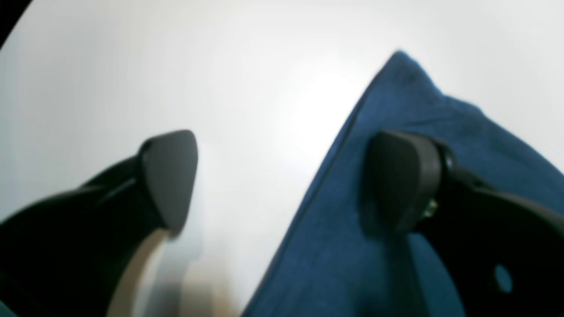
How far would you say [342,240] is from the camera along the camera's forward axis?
0.357 ft

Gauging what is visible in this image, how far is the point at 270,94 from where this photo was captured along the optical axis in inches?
4.68

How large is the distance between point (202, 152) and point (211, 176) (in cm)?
1.2

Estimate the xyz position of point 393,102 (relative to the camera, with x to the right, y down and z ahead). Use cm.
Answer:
(5.2, -2.9, 11.7)

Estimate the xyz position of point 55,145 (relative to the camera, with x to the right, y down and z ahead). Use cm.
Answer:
(-11.6, -0.8, 11.8)

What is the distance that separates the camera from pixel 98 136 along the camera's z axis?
0.118 meters

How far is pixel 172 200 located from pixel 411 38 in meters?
0.133

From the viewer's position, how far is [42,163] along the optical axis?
0.117 metres

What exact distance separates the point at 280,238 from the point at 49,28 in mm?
167

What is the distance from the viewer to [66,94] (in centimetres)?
12.2

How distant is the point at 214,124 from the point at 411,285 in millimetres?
118

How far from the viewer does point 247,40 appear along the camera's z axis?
123 mm

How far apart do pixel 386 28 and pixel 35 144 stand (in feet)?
0.615

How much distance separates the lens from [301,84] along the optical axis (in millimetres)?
119

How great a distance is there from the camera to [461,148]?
116 millimetres

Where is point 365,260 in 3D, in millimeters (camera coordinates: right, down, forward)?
(35, 45, 108)

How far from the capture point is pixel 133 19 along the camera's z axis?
0.126 meters

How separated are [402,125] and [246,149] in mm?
77
